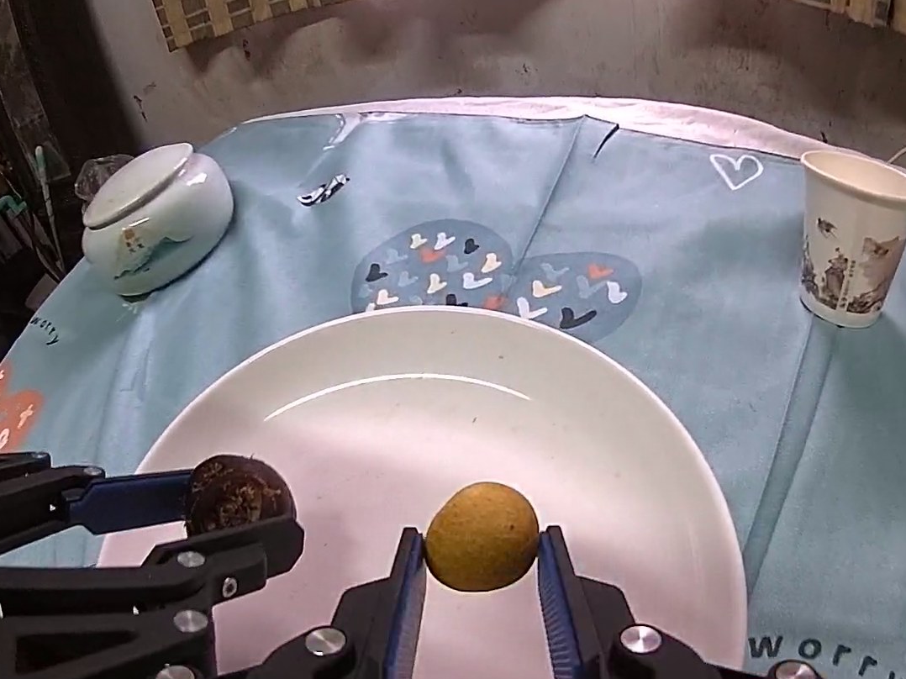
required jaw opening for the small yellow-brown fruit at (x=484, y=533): 1.0 in
